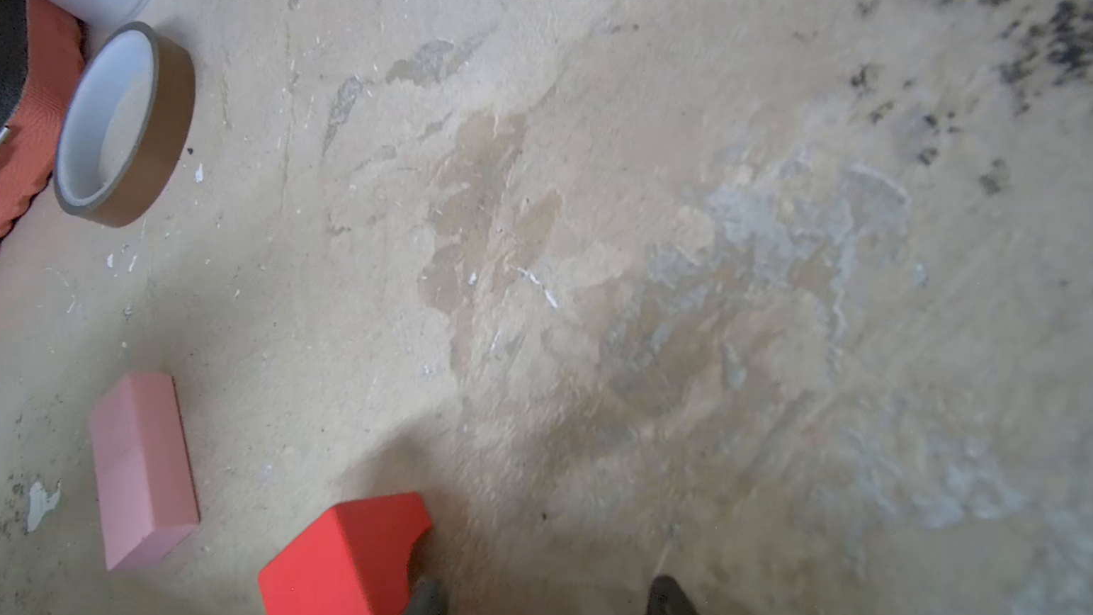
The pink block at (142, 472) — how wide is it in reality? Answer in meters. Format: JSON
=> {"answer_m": 0.035}
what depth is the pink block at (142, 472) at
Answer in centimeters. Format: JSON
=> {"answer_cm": 16.6}
